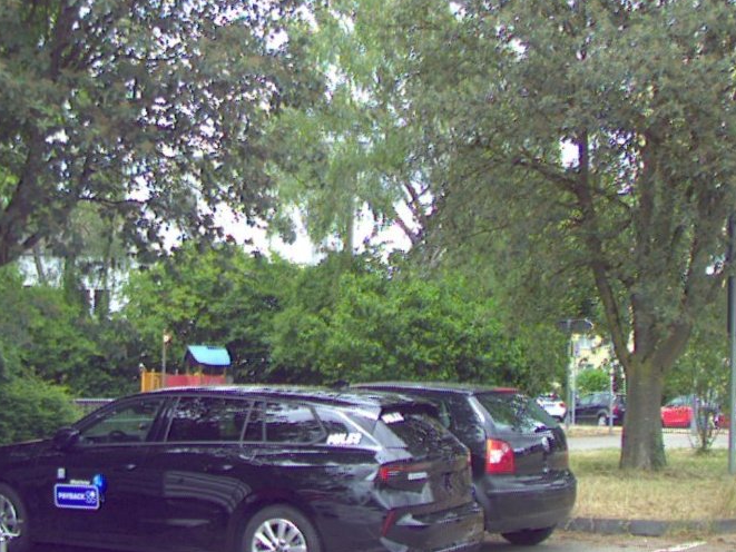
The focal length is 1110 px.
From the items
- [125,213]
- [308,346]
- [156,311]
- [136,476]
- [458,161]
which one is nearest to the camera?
[136,476]

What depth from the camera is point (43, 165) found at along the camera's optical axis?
11.3 m

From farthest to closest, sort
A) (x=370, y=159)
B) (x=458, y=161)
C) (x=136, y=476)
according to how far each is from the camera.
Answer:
1. (x=370, y=159)
2. (x=458, y=161)
3. (x=136, y=476)

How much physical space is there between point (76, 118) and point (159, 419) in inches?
91.8

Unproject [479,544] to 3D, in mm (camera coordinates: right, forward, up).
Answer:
(874, 9397, -2115)

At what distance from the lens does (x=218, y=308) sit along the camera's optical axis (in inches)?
1317

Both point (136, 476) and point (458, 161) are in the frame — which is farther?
point (458, 161)

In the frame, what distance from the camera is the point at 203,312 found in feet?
112

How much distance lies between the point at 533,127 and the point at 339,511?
6.29 m

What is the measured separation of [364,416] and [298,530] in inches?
34.9

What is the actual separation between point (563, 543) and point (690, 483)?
338cm

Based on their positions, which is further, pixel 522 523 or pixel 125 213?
pixel 125 213

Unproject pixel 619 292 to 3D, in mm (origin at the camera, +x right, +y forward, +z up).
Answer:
(3134, 15684, -224)

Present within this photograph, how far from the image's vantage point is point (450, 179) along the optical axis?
1540 centimetres

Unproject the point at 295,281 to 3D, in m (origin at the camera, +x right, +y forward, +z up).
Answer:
(-2.08, 31.86, -0.12)

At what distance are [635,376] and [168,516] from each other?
334 inches

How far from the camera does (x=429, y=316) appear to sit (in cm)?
2453

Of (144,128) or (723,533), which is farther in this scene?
(723,533)

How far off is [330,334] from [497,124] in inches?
430

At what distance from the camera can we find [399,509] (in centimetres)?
753

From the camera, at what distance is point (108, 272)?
10357 mm

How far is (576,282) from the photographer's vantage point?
17202 millimetres

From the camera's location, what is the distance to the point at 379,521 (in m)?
7.53
